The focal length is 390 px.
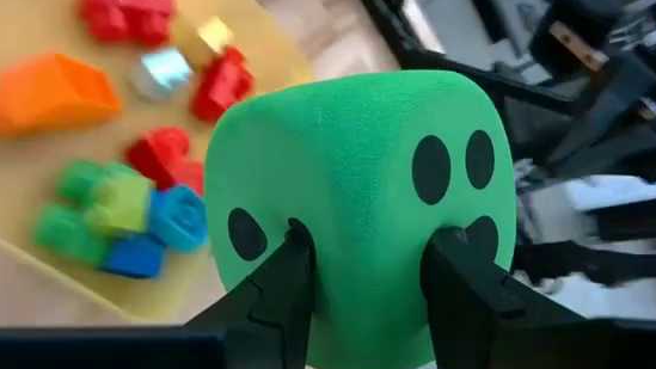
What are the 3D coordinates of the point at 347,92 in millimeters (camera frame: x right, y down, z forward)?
(4, -22, 91)

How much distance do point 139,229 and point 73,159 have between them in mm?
86

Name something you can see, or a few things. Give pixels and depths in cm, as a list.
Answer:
- green die (357, 197): 8.5 cm

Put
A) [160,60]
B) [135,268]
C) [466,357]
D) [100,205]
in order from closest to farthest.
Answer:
[466,357], [100,205], [135,268], [160,60]

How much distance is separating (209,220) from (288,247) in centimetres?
4.9

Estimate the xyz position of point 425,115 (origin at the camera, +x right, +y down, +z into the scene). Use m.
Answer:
(0.024, -0.017, 0.094)

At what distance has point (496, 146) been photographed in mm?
115

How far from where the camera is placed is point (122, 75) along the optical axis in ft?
0.967

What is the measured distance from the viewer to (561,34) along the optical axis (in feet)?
0.869

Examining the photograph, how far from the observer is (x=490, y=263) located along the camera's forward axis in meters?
0.081

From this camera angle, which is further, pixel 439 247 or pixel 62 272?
pixel 62 272

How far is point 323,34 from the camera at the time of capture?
0.493 m

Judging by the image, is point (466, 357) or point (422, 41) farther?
point (422, 41)

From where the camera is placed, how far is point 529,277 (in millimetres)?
749

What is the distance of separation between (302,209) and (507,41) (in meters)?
1.037

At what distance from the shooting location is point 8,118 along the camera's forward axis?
210 mm

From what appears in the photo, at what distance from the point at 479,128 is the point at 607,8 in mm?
209

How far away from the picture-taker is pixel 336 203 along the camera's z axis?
8.6 centimetres
